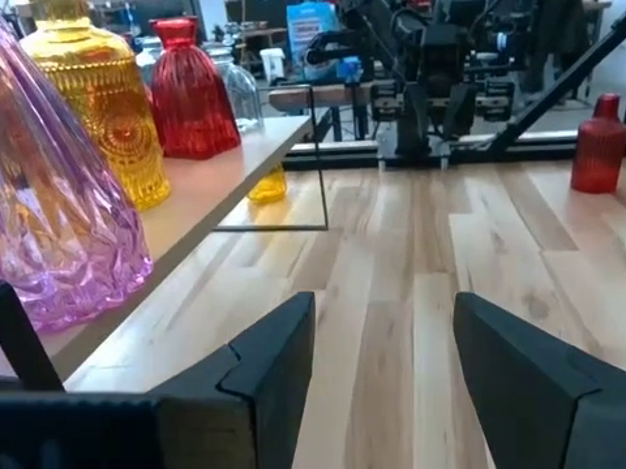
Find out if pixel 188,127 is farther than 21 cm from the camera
Yes
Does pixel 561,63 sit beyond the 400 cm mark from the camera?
No
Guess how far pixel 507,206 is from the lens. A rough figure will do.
In camera coordinates, pixel 507,206 has a depth of 54 cm.
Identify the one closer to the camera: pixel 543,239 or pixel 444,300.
Of the two, pixel 543,239 and pixel 444,300, the one nearest the camera is pixel 444,300.
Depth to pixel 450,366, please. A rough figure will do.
Pixel 450,366 is at a depth of 31 cm.
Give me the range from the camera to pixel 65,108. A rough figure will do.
From the lens, pixel 65,108 is about 17 cm away.
